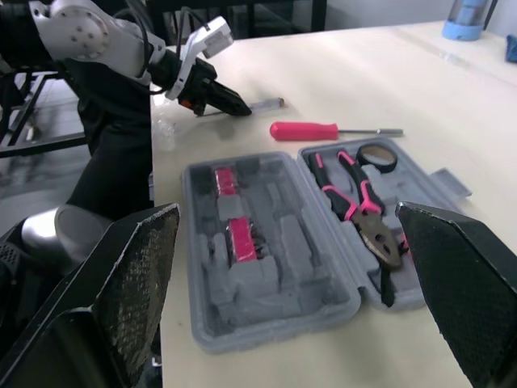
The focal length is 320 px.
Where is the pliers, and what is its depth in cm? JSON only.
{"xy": [365, 214], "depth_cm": 28.5}
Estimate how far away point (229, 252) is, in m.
0.265
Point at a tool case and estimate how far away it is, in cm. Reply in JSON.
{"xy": [313, 275], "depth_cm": 24.5}
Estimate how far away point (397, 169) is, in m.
0.332
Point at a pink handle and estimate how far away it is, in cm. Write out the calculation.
Pixel: (284, 131)
Edge pixels: (270, 131), (338, 131)
Size in pixels = 338 - 270 = 68 px
Actual size: about 8.3 cm
Depth = focal length * actual size / size in pixels = 320 * 8.3 / 68 = 39.1 cm
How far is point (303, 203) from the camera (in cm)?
30.0
